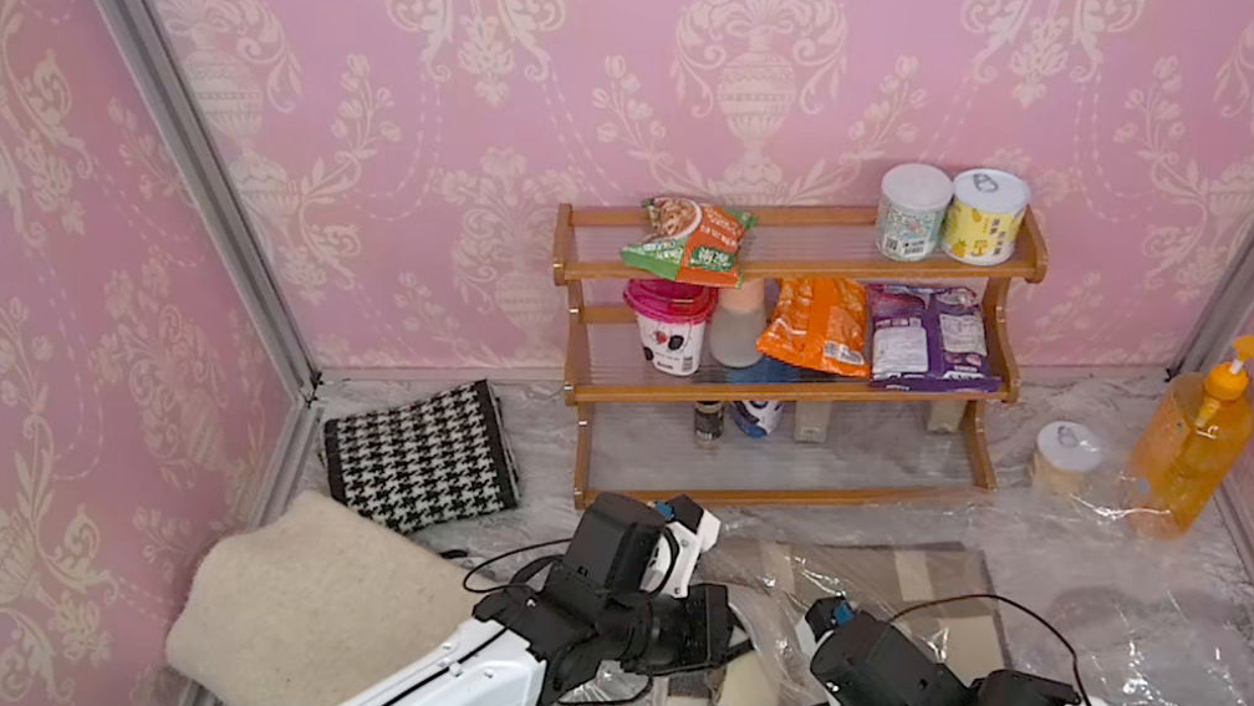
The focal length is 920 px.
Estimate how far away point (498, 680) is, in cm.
57.0
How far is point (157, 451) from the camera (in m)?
0.950
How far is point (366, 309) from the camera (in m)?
1.184
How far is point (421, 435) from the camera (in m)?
1.108
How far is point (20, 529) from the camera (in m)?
0.760
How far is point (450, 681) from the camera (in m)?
0.550
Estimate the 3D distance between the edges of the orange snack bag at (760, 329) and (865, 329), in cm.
12.3
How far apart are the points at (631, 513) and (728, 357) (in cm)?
37.5
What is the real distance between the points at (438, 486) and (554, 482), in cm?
13.6
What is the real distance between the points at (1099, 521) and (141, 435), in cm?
103.0
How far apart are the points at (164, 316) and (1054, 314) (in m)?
1.042
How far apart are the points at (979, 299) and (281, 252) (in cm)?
83.5
